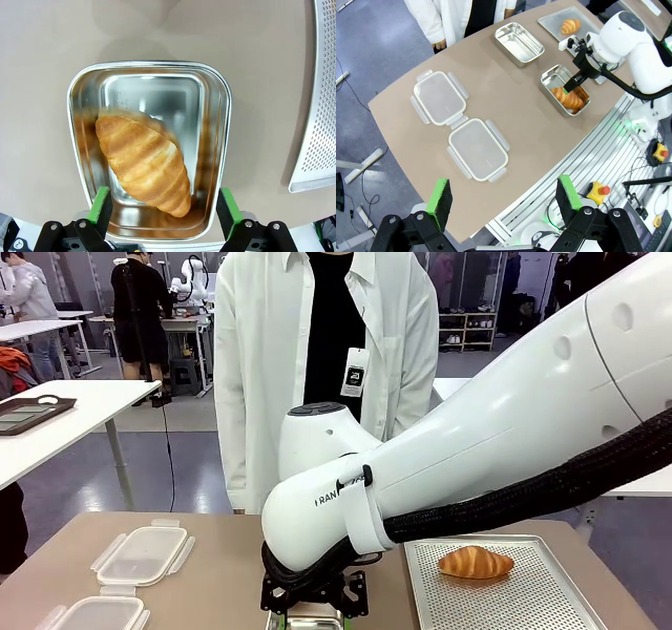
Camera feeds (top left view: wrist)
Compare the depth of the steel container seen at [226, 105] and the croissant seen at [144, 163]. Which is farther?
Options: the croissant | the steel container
the croissant
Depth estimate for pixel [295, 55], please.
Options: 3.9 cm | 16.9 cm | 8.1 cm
16.9 cm
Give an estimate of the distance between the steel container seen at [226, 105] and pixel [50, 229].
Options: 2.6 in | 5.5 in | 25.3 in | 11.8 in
5.5 in
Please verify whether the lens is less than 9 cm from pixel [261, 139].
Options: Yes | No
No
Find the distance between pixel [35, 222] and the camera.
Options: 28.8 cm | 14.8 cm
28.8 cm
